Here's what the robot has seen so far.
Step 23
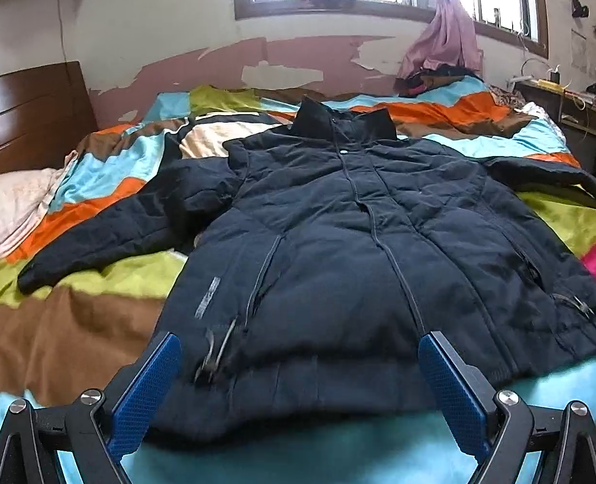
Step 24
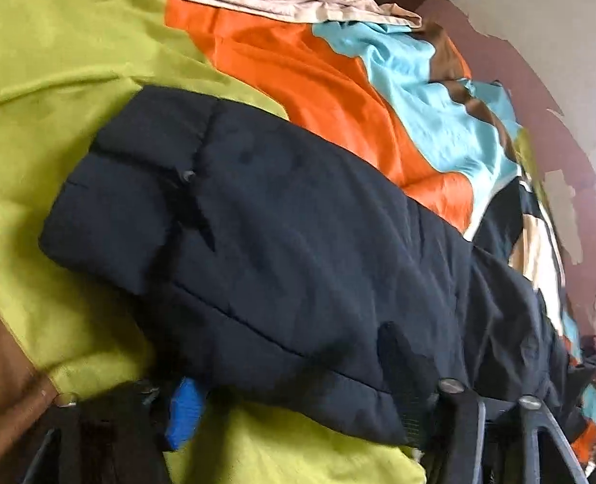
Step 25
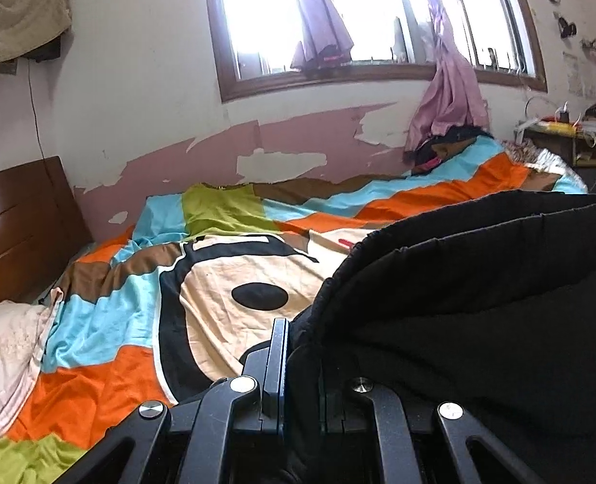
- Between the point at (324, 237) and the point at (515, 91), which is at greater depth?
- the point at (515, 91)
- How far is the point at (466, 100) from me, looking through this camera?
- 102.9 centimetres
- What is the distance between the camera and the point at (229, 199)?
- 99.9 centimetres
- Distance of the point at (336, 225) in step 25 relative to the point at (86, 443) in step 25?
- 74.8 centimetres
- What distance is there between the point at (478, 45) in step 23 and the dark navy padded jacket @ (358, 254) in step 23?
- 154.6 centimetres
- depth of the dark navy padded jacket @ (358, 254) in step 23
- 24.1 centimetres
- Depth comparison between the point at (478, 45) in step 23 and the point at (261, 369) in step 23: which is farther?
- the point at (478, 45) in step 23
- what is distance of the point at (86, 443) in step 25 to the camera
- 27.2 centimetres
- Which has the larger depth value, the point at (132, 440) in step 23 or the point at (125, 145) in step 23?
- the point at (125, 145) in step 23
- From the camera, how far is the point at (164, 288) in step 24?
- 8.0 centimetres
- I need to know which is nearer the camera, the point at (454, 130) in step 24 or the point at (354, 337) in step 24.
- the point at (354, 337) in step 24
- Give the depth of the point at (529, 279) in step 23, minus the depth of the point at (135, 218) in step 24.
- 14.6 centimetres
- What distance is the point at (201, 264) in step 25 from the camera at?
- 58.8 centimetres
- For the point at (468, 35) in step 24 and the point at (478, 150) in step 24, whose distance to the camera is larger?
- the point at (468, 35) in step 24
